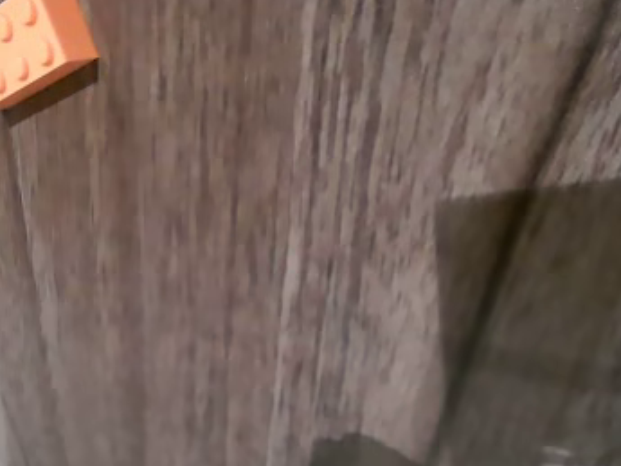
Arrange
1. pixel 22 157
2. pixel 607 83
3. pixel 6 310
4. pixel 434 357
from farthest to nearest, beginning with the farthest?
pixel 6 310
pixel 22 157
pixel 434 357
pixel 607 83

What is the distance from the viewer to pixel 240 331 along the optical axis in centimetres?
13.3

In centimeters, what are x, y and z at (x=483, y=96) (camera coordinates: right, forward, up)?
(2.4, 10.2, 2.0)

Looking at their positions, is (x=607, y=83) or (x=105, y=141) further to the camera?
(x=105, y=141)

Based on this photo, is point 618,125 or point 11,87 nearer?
point 618,125

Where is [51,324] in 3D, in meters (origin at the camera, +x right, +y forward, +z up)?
(-0.070, 0.159, -0.025)

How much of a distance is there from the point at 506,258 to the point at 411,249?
14mm

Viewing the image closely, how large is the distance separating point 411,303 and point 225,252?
1.47 inches

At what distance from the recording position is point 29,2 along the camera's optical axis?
11.6cm

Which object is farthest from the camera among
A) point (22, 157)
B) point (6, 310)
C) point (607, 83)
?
point (6, 310)

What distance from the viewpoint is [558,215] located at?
0.335 ft

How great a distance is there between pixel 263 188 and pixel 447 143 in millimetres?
33

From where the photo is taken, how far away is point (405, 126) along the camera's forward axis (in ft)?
0.35

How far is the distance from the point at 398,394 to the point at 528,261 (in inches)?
1.33

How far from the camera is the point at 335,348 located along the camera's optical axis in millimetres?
124

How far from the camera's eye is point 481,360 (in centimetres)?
11.3

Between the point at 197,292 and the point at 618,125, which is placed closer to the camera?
the point at 618,125

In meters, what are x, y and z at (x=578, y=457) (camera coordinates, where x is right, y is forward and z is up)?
(0.042, 0.111, -0.036)

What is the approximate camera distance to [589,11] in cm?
9.4

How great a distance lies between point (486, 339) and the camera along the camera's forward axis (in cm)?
11.2

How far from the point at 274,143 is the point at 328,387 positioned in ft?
0.16

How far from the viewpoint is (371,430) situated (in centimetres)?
12.6

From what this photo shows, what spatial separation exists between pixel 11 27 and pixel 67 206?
0.04 m
